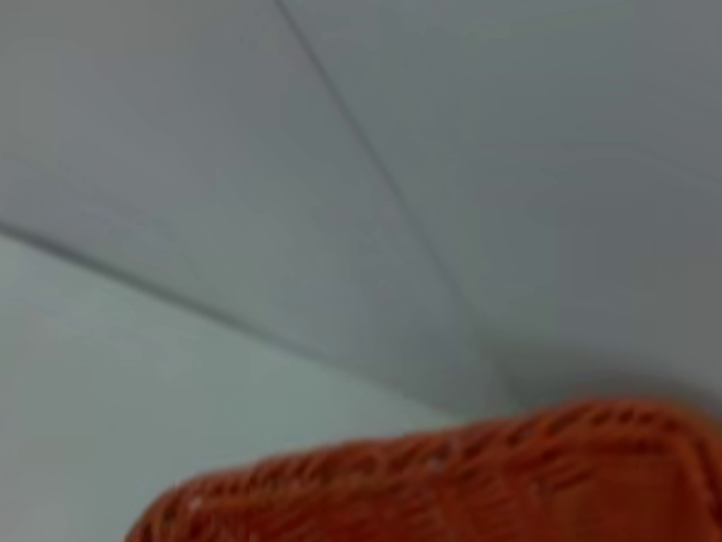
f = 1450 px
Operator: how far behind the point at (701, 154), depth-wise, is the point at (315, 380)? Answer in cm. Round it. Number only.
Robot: 31
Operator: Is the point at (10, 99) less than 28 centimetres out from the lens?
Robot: No
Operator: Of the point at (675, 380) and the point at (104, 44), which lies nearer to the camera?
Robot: point at (675, 380)
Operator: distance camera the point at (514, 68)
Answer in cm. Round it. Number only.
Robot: 34
